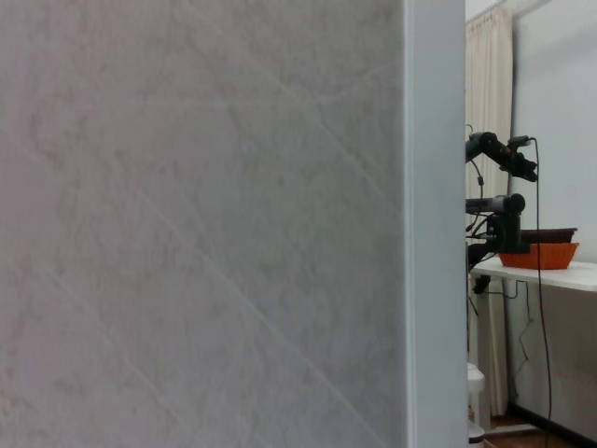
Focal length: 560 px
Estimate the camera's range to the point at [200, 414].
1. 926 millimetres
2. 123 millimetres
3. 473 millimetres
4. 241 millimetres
3. 473 millimetres
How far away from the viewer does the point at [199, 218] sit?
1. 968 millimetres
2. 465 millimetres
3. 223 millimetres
2. 465 millimetres
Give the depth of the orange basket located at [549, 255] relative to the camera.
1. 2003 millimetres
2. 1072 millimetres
1. 2003 millimetres
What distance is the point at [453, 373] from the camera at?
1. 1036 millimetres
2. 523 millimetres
2. 523 millimetres
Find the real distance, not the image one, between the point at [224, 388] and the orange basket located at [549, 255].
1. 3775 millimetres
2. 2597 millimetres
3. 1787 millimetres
3. 1787 millimetres
